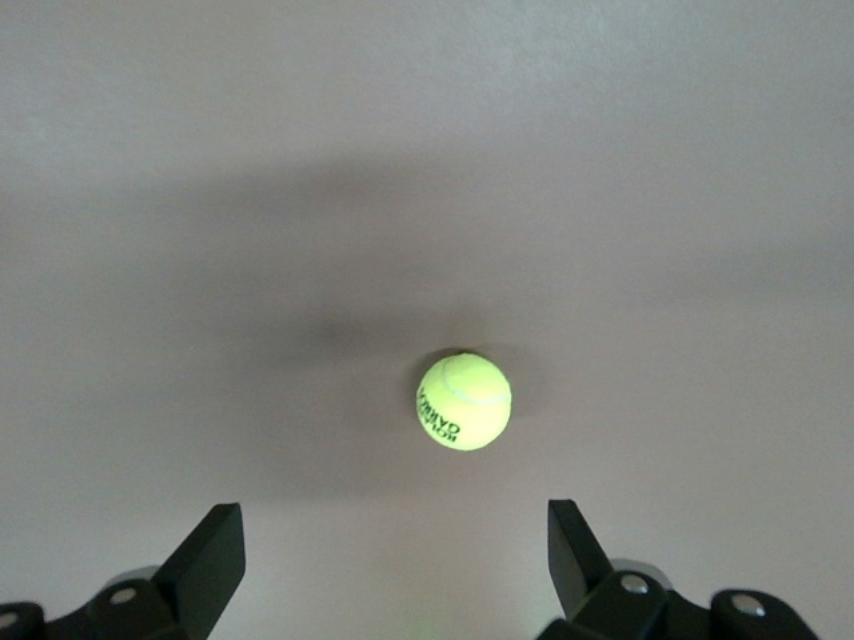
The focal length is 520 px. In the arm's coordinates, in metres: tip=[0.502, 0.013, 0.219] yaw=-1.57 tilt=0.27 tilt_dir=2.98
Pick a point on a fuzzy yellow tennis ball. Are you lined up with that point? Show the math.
Fuzzy yellow tennis ball: at (463, 392)
Where the gripper would land: (424, 287)
Gap right in the picture ≈ 0.028 m
Gap up in the picture ≈ -0.059 m
Picture right, in the arm's axes = (cos(yaw), sin(yaw)) = (cos(-1.57), sin(-1.57)) = (0.001, -1.000)
Picture up, in the arm's axes = (-sin(yaw), cos(yaw)) = (1.000, 0.001)
Move = gap right * picture right + gap up * picture up = 0.028 * (0.001, -1.000) + (-0.059) * (1.000, 0.001) = (-0.059, -0.028) m
Goal = tip + move = (0.502, 0.013) + (-0.059, -0.028) = (0.443, -0.015) m
Length of the move = sqrt((-0.059)^2 + (-0.028)^2) = 0.065 m
Lined up (within 0.02 m)? 0.065 >= 0.02, so no
